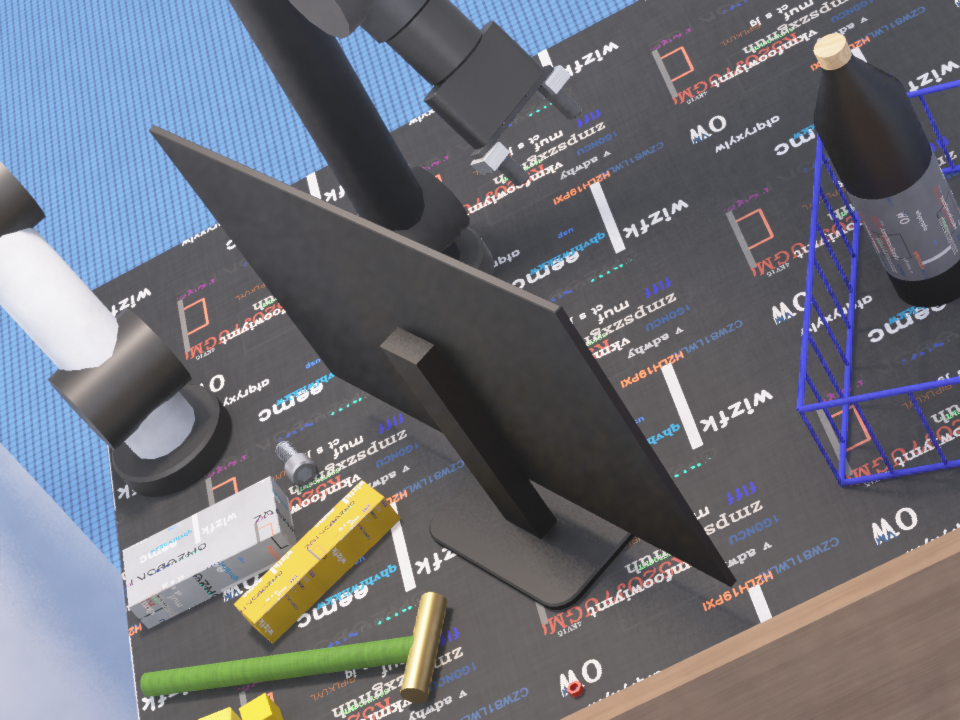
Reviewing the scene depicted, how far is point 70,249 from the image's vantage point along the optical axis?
4.188m

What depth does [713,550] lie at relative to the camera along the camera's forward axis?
2.064 meters

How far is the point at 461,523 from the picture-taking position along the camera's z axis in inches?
94.12

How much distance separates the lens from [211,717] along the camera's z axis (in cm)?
232.9

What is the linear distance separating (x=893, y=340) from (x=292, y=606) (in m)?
0.654

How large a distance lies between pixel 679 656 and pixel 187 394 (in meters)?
0.761

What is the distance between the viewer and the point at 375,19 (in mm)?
2031

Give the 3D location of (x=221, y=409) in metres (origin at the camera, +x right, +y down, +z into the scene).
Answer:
(-0.287, 0.055, 2.654)

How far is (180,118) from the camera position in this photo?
430.5cm

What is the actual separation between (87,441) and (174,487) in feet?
3.993

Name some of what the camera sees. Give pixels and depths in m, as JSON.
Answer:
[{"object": "bottle", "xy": [889, 174], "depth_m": 2.186}, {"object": "box", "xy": [317, 561], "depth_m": 2.406}]

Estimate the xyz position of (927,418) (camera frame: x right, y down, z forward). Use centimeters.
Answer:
(41.5, 5.4, 222.0)

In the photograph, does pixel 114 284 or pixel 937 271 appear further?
pixel 114 284

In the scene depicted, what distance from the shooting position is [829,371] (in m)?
2.238

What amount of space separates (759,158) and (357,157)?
438mm

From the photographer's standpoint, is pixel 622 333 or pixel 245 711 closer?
pixel 245 711

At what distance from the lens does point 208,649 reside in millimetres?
2451

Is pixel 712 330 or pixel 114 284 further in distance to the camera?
pixel 114 284
